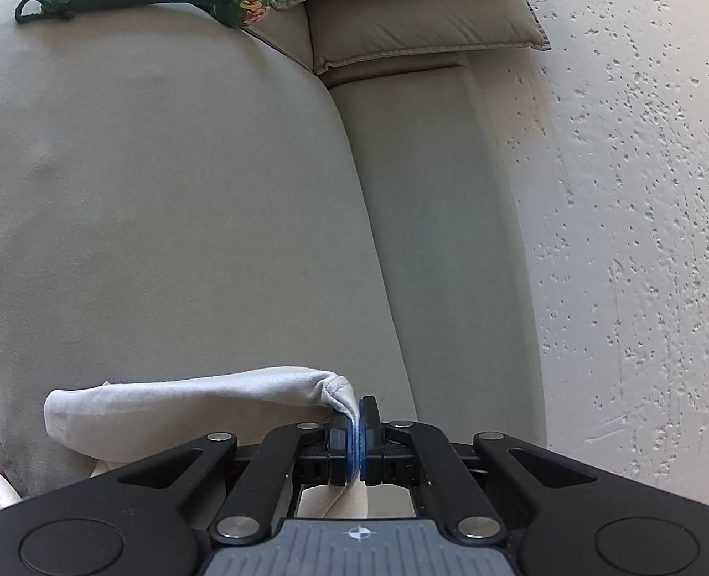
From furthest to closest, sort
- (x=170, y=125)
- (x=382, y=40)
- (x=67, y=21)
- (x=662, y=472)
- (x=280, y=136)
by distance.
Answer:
1. (x=662, y=472)
2. (x=382, y=40)
3. (x=280, y=136)
4. (x=170, y=125)
5. (x=67, y=21)

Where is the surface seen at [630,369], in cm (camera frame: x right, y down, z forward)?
(59.4, 16.8, 72.5)

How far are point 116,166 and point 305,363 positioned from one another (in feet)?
0.888

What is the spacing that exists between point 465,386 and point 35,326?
0.684 meters

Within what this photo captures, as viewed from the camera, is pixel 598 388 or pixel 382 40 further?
pixel 598 388

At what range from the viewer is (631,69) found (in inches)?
24.87

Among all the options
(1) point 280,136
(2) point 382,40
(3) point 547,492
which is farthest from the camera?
(2) point 382,40

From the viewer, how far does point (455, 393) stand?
720 millimetres

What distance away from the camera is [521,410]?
2.379 feet

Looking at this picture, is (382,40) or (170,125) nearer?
(170,125)

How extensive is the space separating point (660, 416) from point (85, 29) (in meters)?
1.113

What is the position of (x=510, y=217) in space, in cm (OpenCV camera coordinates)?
(28.9, -13.4, 72.1)

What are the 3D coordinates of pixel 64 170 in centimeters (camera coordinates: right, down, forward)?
(-17.0, -7.1, 18.9)

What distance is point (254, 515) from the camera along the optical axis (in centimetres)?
6.1

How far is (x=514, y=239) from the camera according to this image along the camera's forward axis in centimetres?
72.2

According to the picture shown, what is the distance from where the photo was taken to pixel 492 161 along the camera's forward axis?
0.712 metres

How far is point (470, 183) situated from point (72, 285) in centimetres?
66.1

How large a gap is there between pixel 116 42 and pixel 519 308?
28.62 inches

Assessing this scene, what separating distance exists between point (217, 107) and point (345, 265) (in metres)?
0.276

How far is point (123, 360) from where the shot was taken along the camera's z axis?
21.1 cm

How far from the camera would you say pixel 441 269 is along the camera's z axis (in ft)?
2.331

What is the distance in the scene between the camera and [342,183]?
60.1cm

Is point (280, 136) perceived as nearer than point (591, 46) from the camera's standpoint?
Yes
